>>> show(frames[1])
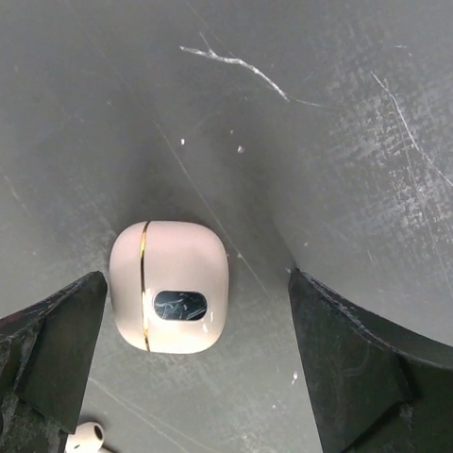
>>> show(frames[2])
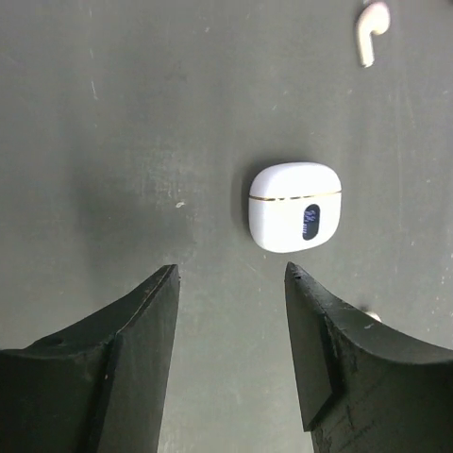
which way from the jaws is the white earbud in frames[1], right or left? left
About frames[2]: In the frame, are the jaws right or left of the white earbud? left
